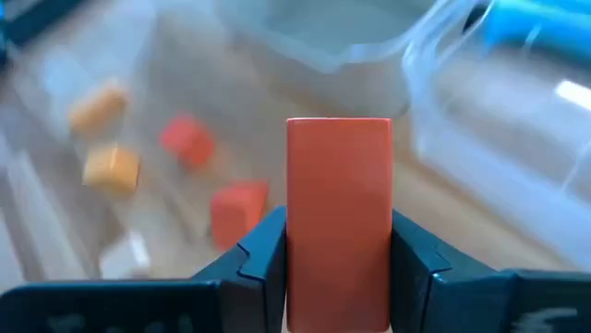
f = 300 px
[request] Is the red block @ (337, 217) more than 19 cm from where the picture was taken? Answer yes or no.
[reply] no
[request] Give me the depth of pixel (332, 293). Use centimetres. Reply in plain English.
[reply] The estimated depth of pixel (332, 293) from the camera is 8.1 cm.
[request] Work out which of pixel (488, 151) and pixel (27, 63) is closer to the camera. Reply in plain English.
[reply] Between pixel (488, 151) and pixel (27, 63), the one closer to the camera is pixel (488, 151).
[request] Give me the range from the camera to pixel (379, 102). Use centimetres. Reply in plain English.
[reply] The range from the camera to pixel (379, 102) is 21.3 cm.
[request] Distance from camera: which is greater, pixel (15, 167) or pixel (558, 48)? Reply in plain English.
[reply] For pixel (15, 167) versus pixel (558, 48), the deeper object is pixel (15, 167).
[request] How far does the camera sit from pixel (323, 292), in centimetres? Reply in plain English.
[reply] Looking through the camera, pixel (323, 292) is about 8.1 cm away.
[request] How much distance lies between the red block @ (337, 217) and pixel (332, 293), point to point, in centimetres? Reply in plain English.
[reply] The distance separating the red block @ (337, 217) and pixel (332, 293) is roughly 2.1 cm.
